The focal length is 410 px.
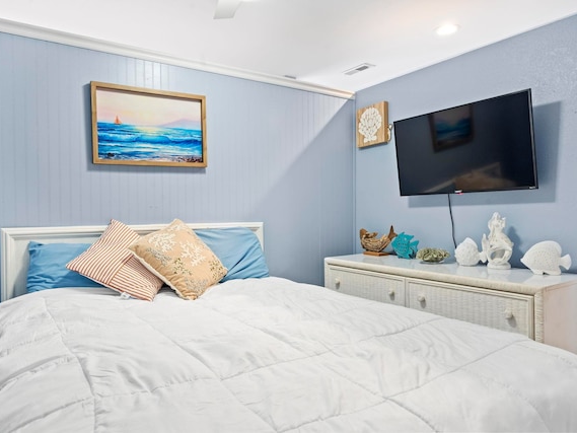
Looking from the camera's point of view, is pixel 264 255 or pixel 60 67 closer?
pixel 60 67

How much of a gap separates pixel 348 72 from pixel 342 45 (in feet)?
1.80

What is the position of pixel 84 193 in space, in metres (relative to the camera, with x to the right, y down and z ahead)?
(-1.27, -0.15, 2.54)

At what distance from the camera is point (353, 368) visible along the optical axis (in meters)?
1.10

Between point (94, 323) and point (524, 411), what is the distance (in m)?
1.42

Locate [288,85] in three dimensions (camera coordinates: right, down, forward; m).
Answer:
(0.00, -1.08, 3.38)

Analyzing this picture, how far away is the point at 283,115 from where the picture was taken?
11.0ft

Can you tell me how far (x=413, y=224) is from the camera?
128 inches

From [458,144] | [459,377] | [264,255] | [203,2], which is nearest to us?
[459,377]

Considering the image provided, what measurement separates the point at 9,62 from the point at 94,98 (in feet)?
1.53

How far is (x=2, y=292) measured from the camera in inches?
89.7

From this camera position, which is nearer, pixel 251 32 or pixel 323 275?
pixel 251 32

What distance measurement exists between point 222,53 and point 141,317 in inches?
81.3

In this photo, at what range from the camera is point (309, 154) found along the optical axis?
138 inches

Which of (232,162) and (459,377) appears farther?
(232,162)

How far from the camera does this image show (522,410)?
962mm

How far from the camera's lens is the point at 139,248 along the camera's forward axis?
7.37ft

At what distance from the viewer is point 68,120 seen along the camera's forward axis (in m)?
2.49

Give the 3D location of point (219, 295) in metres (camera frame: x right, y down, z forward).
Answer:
(-0.37, 0.42, 2.17)

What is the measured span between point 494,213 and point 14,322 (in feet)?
8.71

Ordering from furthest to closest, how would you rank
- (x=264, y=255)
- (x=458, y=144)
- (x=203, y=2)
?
(x=264, y=255) > (x=458, y=144) > (x=203, y=2)

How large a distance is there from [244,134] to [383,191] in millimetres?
1265

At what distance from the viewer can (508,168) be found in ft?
8.15
